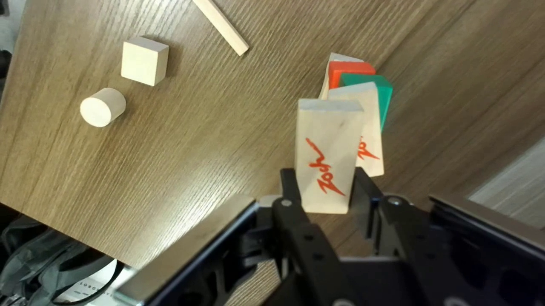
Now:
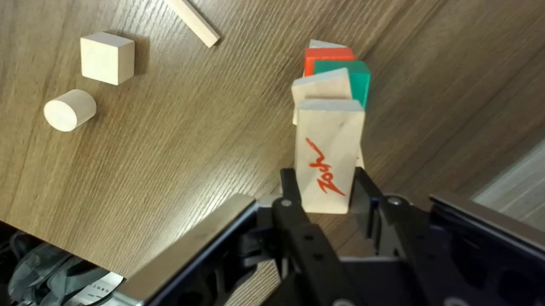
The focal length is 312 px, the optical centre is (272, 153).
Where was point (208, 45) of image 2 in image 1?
[239, 53]
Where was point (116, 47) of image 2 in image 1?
[156, 52]
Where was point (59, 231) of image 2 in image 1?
[75, 222]
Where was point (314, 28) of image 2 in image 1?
[335, 42]
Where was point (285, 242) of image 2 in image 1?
on the gripper
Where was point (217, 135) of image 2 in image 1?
[238, 135]
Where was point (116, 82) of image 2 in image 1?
[152, 83]
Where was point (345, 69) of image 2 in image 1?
[372, 83]
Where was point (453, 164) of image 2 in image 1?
[449, 168]
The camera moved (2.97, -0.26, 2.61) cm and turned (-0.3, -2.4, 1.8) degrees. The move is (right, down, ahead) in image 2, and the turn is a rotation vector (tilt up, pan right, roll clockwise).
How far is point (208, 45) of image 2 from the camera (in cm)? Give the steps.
Same point in image 1: (239, 53)
Lens distortion: small
Corrected for the turn = (239, 53) rotated by (0.3, 2.4, -1.8) degrees = (249, 52)
Shift in x = 249 - 208 = 41 px
Pixels from centre = 249 - 272 = -23 px
Depth = (focal length * move right - pixels from centre * move ahead) / shift = (312 * 2.97 - (-23) * 2.61) / 41 = (926.64 - (-60.03)) / 41 = 986.67 / 41 = 24.1 cm
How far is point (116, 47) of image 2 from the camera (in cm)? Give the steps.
Same point in image 1: (156, 52)
Lens distortion: small
Corrected for the turn = (156, 52) rotated by (0.3, 2.4, -1.8) degrees = (167, 55)
Shift in x = 167 - 116 = 51 px
Pixels from centre = 167 - 272 = -105 px
Depth = (focal length * move right - pixels from centre * move ahead) / shift = (312 * 2.97 - (-105) * 2.61) / 51 = (926.64 - (-274.05)) / 51 = 1200.69 / 51 = 23.5 cm
